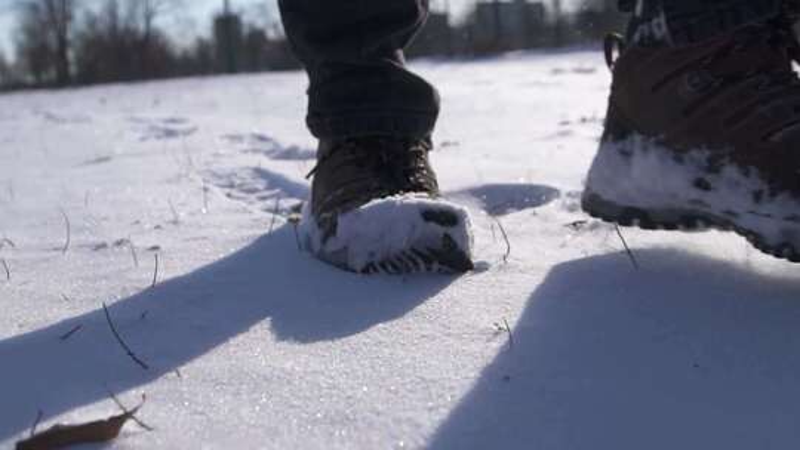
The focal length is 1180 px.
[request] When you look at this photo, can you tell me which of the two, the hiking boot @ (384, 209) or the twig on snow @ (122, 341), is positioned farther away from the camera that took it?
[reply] hiking boot
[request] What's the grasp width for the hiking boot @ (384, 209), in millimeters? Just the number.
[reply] 112
